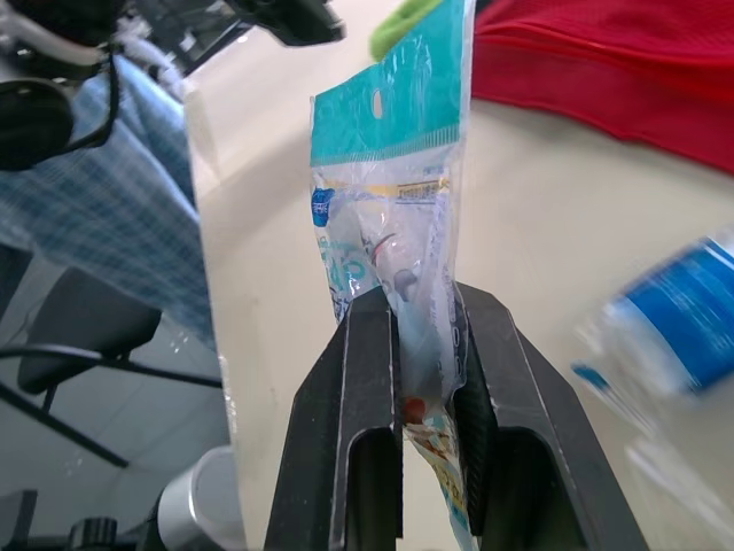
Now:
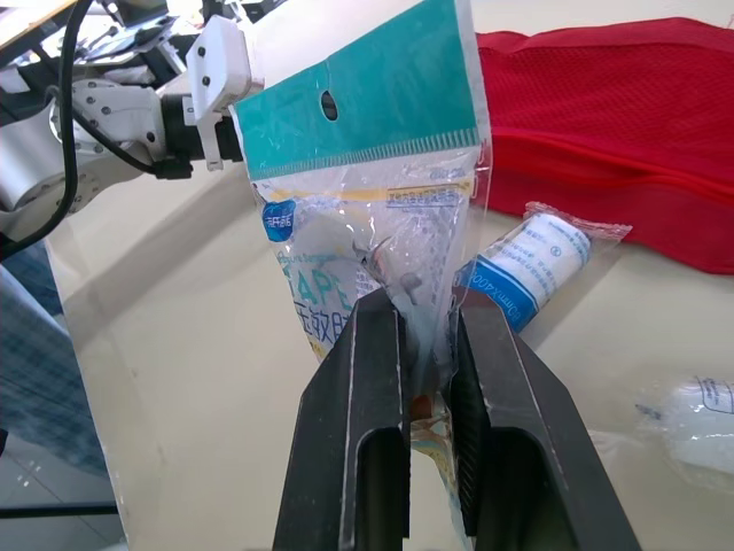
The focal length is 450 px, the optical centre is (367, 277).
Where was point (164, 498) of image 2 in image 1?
[273, 444]
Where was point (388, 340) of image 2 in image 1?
on the gripper
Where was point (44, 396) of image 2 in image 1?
[188, 288]
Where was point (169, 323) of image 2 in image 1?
[294, 254]
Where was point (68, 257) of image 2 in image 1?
[207, 167]
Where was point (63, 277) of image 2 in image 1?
[202, 187]
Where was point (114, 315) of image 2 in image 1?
[243, 235]
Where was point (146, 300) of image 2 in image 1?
[274, 224]
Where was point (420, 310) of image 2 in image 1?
moved
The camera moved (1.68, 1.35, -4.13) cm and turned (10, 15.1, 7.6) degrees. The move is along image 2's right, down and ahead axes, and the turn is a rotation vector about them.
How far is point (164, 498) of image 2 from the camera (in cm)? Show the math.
Match in image 1: (273, 444)
Lens distortion: small
With the camera's turn undone = (273, 444) rotated by (-10, -15.1, -7.6) degrees = (157, 585)
Disparity in y = 585 - 498 = 87 px
Pixels from centre = 585 - 277 = 308 px
Depth = (focal length × move down - pixels from centre × move ahead) / disparity = (450 × 1.35 - 308 × (-4.13)) / 87 = (607.5 - (-1272.04)) / 87 = 1879.54 / 87 = 21.6 cm
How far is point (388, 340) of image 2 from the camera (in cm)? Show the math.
Match in image 1: it moves with the camera, so can't triangulate
Depth ≈ 7.0 cm
